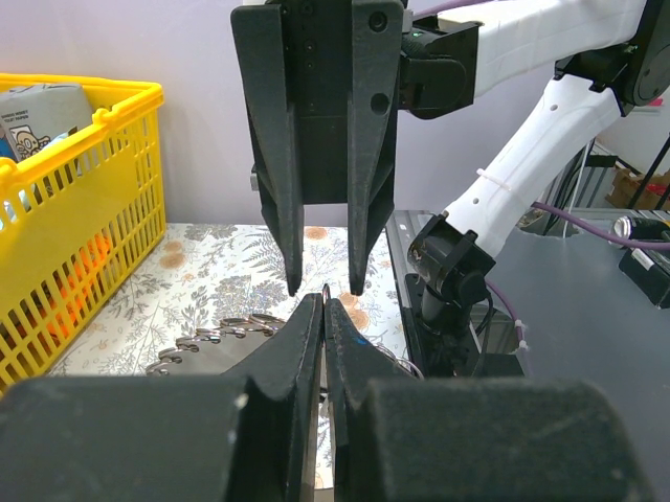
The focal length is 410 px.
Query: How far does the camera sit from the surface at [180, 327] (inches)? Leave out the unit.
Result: 20.8
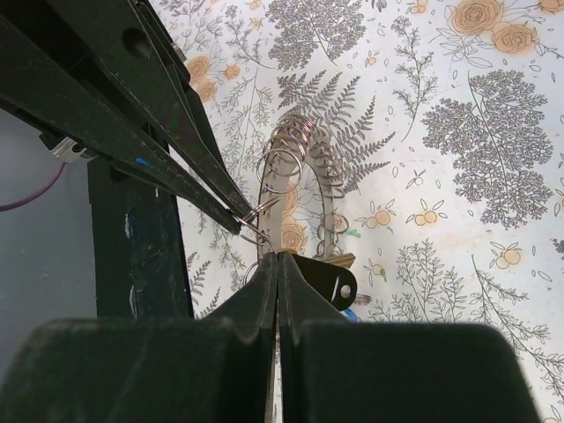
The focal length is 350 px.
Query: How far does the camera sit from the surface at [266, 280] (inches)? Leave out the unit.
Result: 4.2
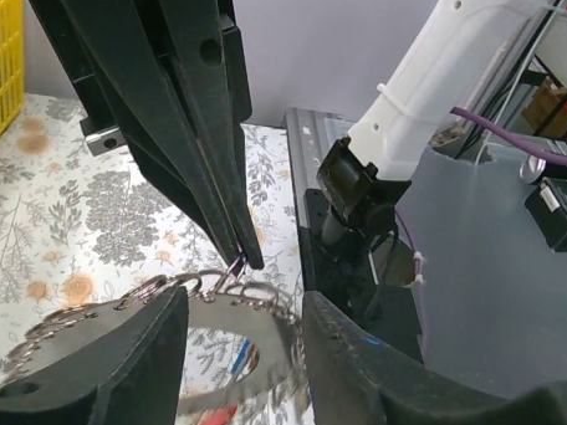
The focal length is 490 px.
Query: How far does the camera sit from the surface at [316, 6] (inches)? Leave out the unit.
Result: 27.2
